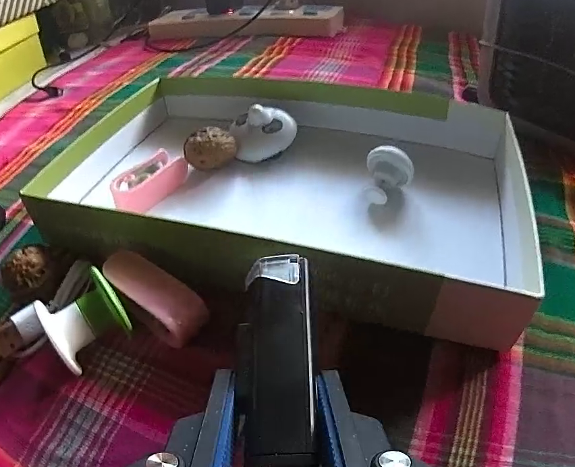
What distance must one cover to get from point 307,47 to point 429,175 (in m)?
0.26

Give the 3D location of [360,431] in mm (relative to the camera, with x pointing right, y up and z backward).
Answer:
(17, -45, -87)

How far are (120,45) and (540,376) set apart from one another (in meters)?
0.61

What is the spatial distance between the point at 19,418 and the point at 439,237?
0.677 ft

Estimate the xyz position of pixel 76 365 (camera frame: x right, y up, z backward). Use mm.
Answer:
(-81, -49, -139)

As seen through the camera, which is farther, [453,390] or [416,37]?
[416,37]

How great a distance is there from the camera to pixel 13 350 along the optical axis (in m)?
0.14

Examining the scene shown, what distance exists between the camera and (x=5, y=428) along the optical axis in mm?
128

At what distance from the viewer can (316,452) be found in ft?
0.29

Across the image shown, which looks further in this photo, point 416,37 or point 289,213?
point 416,37

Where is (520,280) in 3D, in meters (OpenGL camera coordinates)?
(0.094, -0.017, -0.148)

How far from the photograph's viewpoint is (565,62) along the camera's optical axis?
0.696ft

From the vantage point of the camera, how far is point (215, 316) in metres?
0.17

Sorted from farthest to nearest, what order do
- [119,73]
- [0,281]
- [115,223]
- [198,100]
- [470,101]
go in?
[119,73] → [470,101] → [198,100] → [0,281] → [115,223]

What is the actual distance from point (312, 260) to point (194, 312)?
0.151ft

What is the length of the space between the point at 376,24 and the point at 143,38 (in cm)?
32.7

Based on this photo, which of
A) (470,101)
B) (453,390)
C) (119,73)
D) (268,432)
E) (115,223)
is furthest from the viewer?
(119,73)

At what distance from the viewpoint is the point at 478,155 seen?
24.1 cm

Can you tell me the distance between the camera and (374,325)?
0.16 m

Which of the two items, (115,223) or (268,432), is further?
(115,223)

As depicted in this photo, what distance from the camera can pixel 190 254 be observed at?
0.545 ft

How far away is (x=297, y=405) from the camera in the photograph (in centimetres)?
9.6

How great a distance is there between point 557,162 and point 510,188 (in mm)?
95
